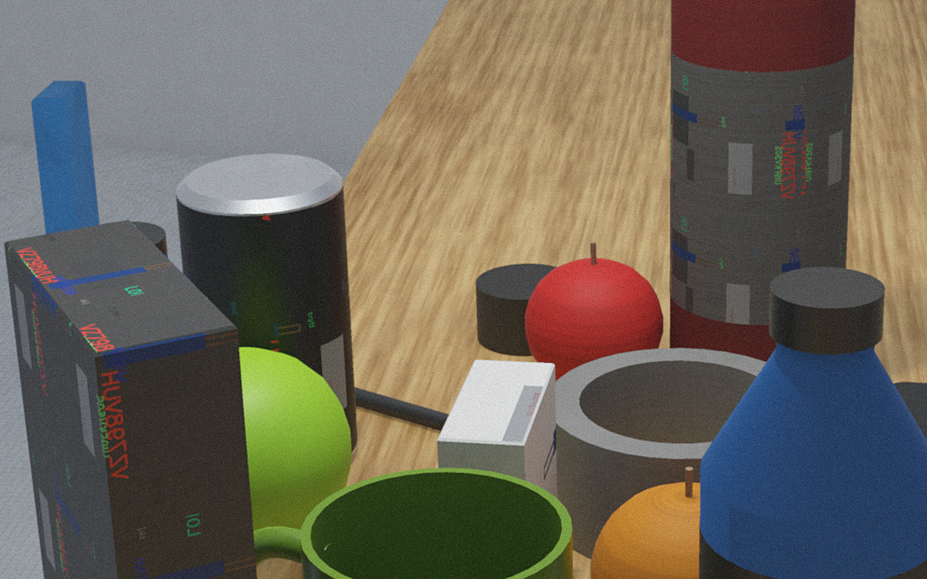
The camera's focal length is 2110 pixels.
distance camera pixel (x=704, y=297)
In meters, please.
0.893 metres
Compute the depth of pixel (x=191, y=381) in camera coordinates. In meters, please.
0.517 metres
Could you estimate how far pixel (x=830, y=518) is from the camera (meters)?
0.547 metres
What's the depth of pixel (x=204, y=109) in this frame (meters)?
3.538 metres
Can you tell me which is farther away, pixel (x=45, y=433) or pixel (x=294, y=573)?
pixel (x=294, y=573)
